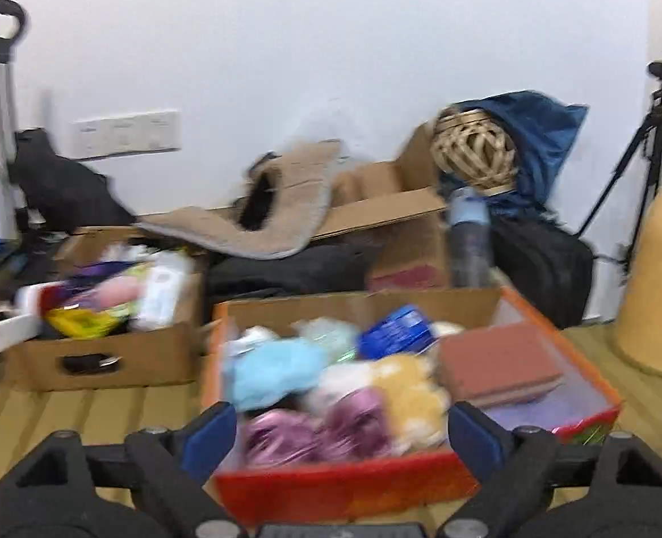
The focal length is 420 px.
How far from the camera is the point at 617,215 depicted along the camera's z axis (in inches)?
46.43

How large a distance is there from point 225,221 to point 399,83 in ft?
1.909

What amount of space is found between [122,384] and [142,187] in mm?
636

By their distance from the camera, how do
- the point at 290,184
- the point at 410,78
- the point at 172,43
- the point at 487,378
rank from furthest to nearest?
the point at 410,78 → the point at 172,43 → the point at 290,184 → the point at 487,378

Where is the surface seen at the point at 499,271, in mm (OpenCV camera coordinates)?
(268, 1, 638)

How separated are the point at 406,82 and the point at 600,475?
995mm

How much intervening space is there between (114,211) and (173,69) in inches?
14.00

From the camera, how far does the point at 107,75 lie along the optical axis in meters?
0.788

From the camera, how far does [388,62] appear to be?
902 millimetres

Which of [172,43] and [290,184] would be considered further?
[172,43]

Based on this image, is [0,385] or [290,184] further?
[290,184]

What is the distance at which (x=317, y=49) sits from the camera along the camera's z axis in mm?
864

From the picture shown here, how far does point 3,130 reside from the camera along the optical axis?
56.4 cm

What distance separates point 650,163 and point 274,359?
41.21 inches

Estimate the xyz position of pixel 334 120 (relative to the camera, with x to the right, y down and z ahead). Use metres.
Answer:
(0.006, -0.325, 0.891)

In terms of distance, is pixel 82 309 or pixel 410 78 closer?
pixel 82 309

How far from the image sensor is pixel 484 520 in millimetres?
58

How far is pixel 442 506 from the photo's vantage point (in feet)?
0.933

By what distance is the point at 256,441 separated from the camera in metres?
0.302

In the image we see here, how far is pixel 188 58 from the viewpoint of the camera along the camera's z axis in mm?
817

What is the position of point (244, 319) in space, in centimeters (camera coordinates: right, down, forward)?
(-9.1, 5.2, 44.0)

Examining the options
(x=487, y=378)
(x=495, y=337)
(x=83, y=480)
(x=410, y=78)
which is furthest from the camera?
(x=410, y=78)

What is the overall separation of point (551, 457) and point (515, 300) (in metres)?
0.414
